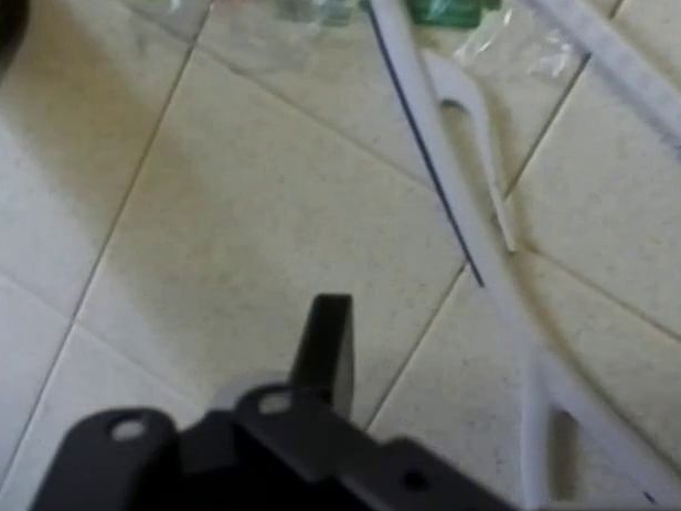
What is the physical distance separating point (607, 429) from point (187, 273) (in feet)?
0.475

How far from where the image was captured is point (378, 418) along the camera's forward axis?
26.4 centimetres

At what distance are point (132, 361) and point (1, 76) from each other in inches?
4.27

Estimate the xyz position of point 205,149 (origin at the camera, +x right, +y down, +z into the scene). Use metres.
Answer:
(-0.043, -0.034, 0.267)

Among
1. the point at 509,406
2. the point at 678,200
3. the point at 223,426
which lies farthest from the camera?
the point at 509,406

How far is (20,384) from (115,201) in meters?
0.084

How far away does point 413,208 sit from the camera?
0.245 m

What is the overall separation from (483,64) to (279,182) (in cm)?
7.5

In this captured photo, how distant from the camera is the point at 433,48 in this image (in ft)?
0.765

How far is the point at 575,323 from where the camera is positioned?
0.235m

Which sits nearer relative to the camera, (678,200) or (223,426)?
(223,426)

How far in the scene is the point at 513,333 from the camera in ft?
0.790

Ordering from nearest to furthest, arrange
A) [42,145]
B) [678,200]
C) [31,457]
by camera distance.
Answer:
[678,200]
[42,145]
[31,457]

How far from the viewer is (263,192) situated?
0.263 meters

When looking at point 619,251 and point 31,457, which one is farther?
point 31,457

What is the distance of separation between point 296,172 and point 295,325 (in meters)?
0.050

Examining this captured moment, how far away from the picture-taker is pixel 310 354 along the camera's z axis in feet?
0.438

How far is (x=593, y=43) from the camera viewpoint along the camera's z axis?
0.692 feet

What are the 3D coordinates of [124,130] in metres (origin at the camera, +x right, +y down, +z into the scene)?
(-0.071, -0.042, 0.276)

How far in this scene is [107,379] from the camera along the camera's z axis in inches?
11.76

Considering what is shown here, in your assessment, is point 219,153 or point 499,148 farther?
point 219,153

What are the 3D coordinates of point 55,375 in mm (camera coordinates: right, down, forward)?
(-103, 44, 307)

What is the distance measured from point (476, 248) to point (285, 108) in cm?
7.4
